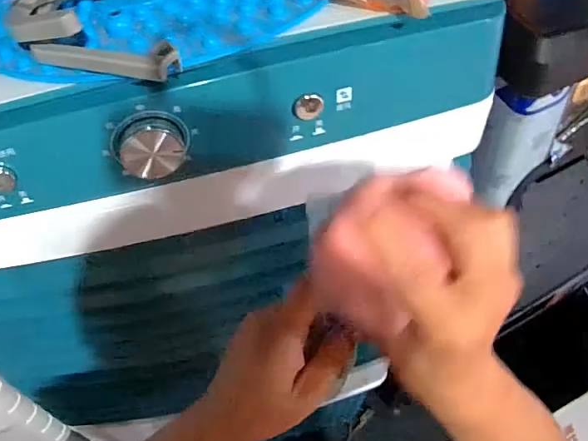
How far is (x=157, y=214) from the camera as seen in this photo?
38.2 cm

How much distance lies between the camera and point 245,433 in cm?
28.9

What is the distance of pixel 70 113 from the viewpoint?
28.9 cm

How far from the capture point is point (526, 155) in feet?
1.74

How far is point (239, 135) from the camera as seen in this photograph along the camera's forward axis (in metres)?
0.34

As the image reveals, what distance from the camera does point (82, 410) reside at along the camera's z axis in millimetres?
659

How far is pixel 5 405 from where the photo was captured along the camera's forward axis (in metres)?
0.71

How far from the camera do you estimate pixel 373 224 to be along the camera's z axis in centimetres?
22.1

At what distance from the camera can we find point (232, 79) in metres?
0.31

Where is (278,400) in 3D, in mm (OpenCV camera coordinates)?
(-6, 104, 283)
